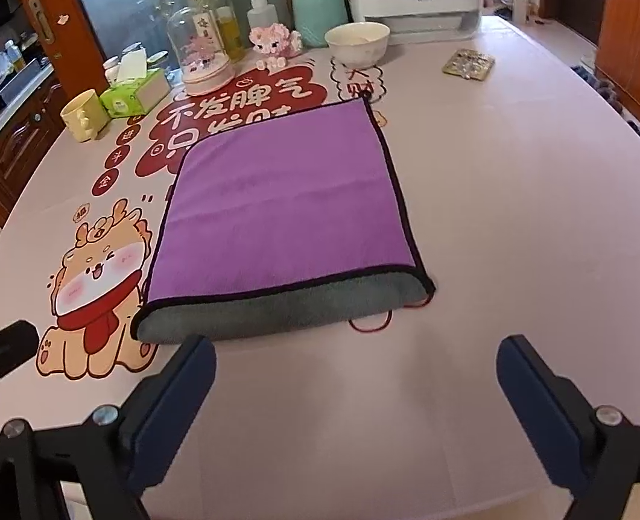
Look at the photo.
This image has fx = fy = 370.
**Question:** quick q: pixel [364, 19] farther from cam than pixel [456, 496]? Reply YES or NO.
**Answer:** YES.

**Question:** Which is closest to the camera between pixel [483, 373] and pixel [458, 56]?
**Answer:** pixel [483, 373]

**Question:** Let me know whether pixel [160, 492] is farther from the camera than 0.13 m. Reply YES or NO.
**Answer:** YES.

